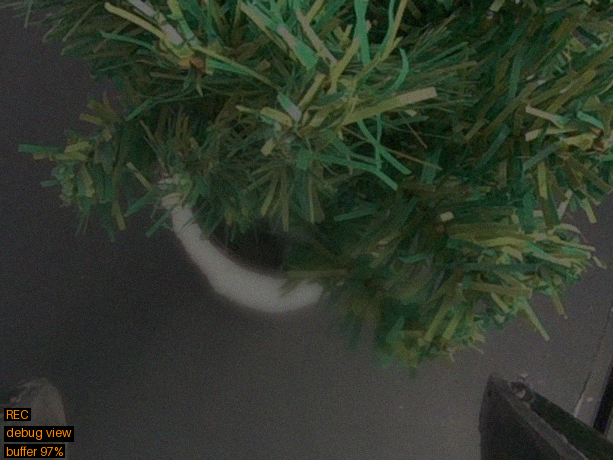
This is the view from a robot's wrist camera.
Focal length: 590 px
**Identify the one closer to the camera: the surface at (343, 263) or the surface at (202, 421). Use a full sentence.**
Of the surface at (202, 421) and the surface at (343, 263), the one nearer the lens is the surface at (343, 263).

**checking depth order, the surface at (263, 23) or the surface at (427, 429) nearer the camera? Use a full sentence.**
Out of the surface at (263, 23) and the surface at (427, 429), closest to the camera is the surface at (263, 23).

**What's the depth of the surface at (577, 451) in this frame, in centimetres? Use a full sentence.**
Seen from the camera, the surface at (577, 451) lies at a depth of 7.2cm.

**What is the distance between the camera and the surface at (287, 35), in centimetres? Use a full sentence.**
The z-distance from the camera to the surface at (287, 35) is 10.3cm.

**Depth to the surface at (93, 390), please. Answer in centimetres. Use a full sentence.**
The surface at (93, 390) sits 28.9cm from the camera.

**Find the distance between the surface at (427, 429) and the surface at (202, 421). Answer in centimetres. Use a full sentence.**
The distance of the surface at (427, 429) from the surface at (202, 421) is about 11.6cm.

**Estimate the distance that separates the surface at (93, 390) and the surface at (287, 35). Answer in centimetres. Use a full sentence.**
The surface at (93, 390) and the surface at (287, 35) sit about 24.0cm from each other.

